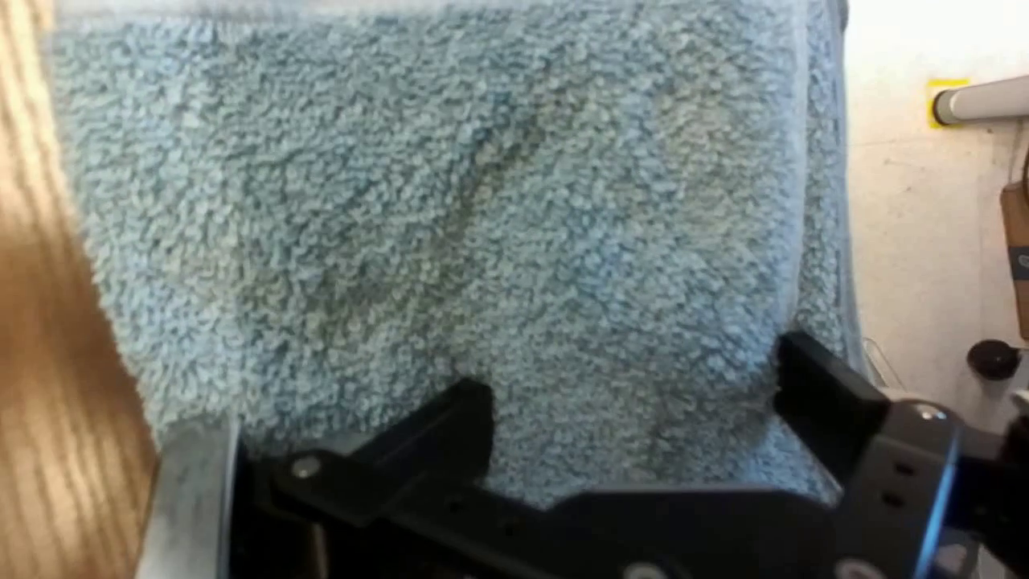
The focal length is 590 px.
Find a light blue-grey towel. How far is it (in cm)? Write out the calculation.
Pixel: (482, 186)
Edge pixels: (89, 252), (846, 252)
Span in the image = 846 - 89 = 757 px
Actual span: about 17.4 cm
Distance = focal length * actual span / span in the image = 590 * 17.4 / 757 = 13.6 cm
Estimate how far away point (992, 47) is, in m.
1.05
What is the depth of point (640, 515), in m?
0.09
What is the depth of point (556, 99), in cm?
13.5
